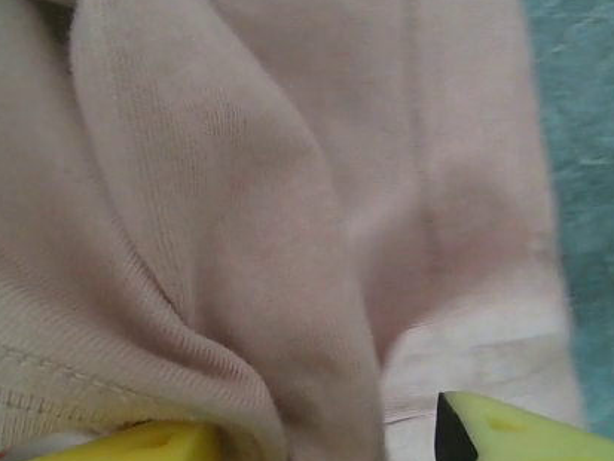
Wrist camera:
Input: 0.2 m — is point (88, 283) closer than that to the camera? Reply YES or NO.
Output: YES
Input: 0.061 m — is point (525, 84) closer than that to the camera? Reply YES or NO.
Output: NO
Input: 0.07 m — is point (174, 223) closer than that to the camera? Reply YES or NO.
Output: NO
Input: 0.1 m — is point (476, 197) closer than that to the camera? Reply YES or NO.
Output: NO
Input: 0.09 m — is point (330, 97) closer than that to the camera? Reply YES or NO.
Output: NO
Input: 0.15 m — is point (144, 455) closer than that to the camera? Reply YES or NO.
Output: YES
